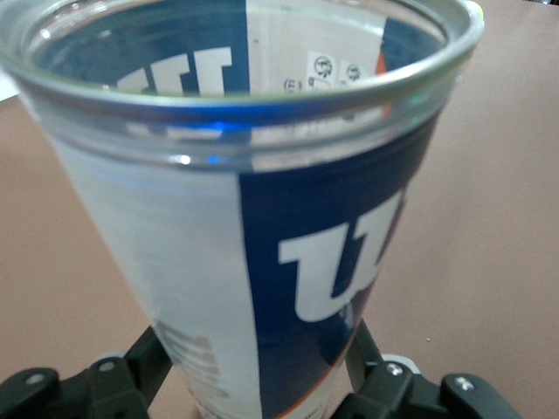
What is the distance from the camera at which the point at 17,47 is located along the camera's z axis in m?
0.086

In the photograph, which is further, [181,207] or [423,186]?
[423,186]

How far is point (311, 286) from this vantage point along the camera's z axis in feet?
0.274

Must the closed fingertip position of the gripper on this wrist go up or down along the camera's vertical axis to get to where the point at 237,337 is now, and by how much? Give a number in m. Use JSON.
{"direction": "up", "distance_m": 0.029}

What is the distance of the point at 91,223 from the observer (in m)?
0.299

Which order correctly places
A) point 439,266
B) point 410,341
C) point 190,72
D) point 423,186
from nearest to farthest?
point 190,72, point 410,341, point 439,266, point 423,186

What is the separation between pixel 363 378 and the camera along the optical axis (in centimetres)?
11.9

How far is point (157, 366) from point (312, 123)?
11.6 centimetres

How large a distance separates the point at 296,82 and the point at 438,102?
6.8 cm

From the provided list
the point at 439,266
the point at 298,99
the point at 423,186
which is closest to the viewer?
the point at 298,99

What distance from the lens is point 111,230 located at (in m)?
0.080

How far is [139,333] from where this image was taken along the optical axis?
9.11 inches

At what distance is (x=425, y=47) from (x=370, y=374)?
0.105m

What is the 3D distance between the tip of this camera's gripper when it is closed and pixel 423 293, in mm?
152

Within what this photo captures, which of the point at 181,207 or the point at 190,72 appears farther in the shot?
the point at 190,72

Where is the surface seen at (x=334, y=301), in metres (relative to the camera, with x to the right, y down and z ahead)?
(0.014, 0.024, 0.093)

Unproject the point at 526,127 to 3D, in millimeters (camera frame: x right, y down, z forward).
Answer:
(312, -110, 429)

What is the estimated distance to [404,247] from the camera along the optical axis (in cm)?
29.0

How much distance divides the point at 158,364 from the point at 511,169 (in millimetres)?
396

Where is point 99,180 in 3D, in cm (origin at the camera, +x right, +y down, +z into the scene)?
(-3.7, -0.7, 6.9)

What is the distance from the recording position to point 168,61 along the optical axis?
129mm

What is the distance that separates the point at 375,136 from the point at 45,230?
0.317 m

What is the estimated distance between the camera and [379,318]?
24.5 centimetres

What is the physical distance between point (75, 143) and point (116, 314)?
20.9 cm

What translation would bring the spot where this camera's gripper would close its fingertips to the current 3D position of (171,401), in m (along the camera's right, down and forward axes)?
(-0.056, 0.051, 0.038)

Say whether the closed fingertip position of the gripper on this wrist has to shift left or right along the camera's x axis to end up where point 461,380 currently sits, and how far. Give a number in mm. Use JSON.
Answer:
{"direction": "right", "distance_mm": 64}

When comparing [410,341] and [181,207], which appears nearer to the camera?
[181,207]
